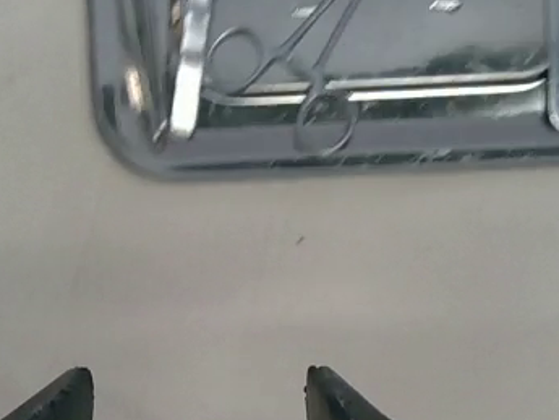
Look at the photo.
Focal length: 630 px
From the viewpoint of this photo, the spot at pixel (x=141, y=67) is 275 millimetres away.
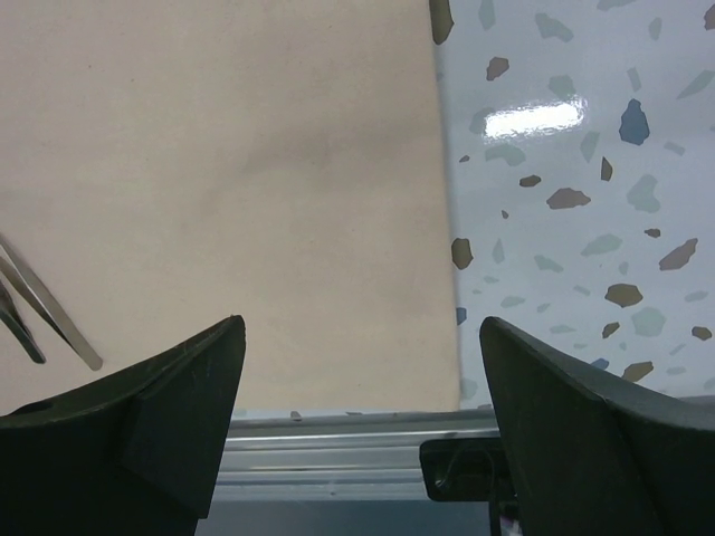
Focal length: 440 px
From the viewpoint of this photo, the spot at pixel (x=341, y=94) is 206 millimetres away.
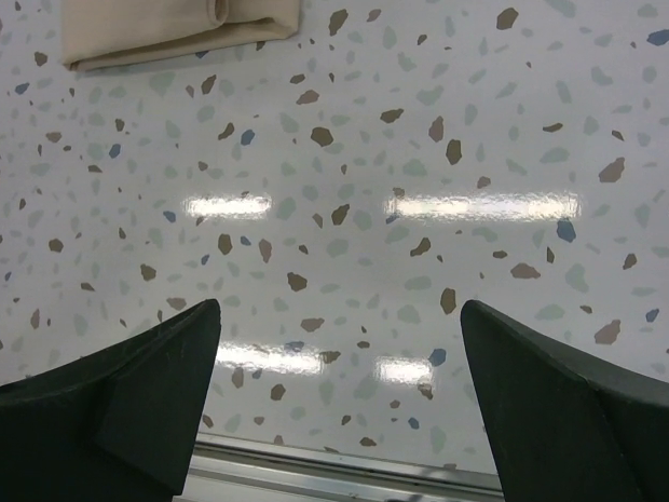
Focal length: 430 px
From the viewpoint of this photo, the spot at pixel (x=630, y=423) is 61 millimetres away.
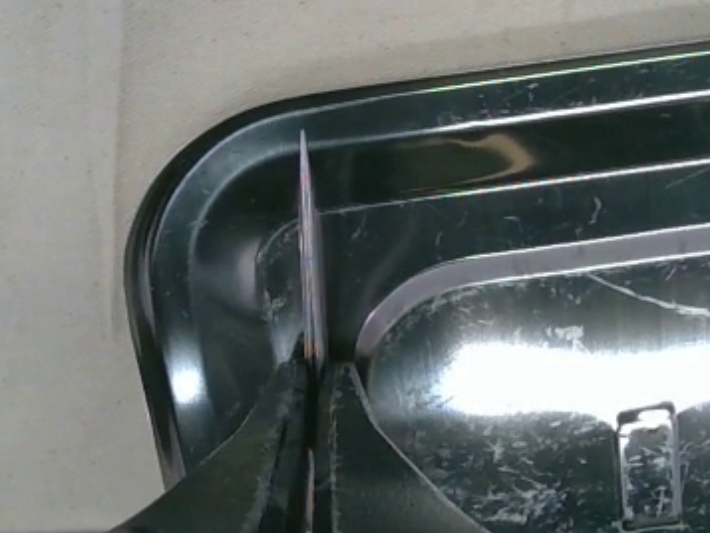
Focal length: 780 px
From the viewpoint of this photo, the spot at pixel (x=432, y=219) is 143 millimetres away.
